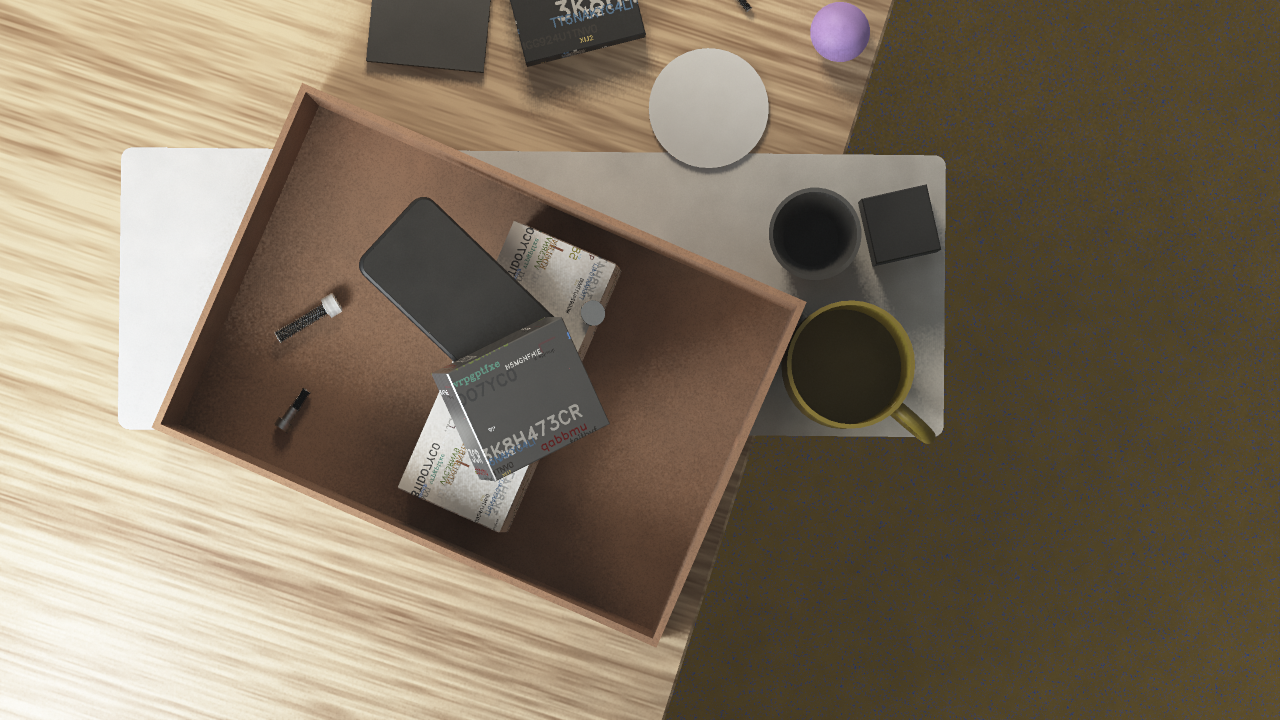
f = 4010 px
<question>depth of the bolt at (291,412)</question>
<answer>approximately 2.88 m</answer>
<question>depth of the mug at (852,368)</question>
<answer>approximately 2.89 m</answer>
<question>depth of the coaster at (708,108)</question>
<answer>approximately 2.89 m</answer>
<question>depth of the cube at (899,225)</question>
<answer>approximately 2.84 m</answer>
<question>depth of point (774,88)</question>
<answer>approximately 2.89 m</answer>
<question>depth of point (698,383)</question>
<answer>approximately 2.89 m</answer>
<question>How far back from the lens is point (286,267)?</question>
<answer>approximately 2.89 m</answer>
